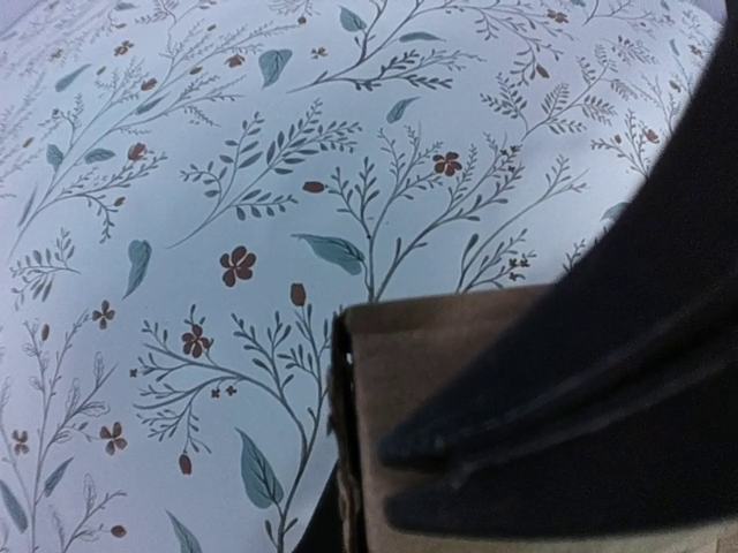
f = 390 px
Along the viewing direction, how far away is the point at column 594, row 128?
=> Roughly 18.8 centimetres
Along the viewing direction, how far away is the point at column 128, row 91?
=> Roughly 19.5 centimetres
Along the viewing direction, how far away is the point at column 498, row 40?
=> Roughly 21.0 centimetres
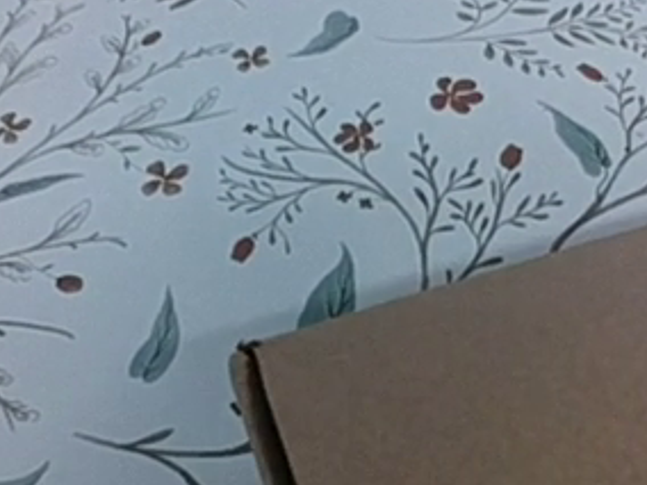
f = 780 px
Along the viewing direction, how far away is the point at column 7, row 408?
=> Roughly 18.8 centimetres
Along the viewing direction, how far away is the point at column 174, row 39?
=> Roughly 26.1 centimetres
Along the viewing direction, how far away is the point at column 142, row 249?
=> Roughly 21.3 centimetres
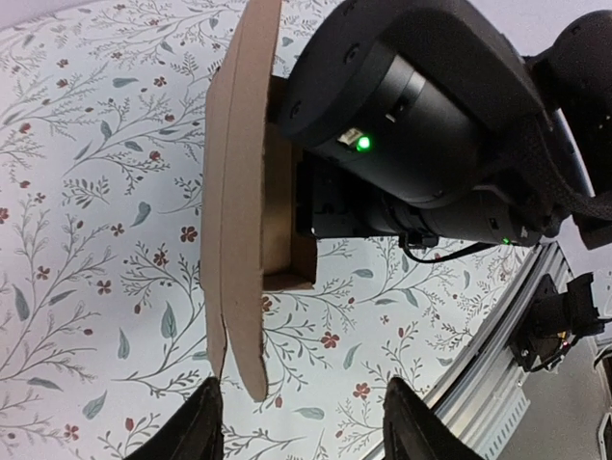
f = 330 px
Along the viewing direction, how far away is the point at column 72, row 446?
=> Roughly 18.4 centimetres
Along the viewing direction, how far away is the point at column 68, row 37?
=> Roughly 31.6 centimetres
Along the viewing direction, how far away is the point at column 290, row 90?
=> Roughly 10.6 centimetres
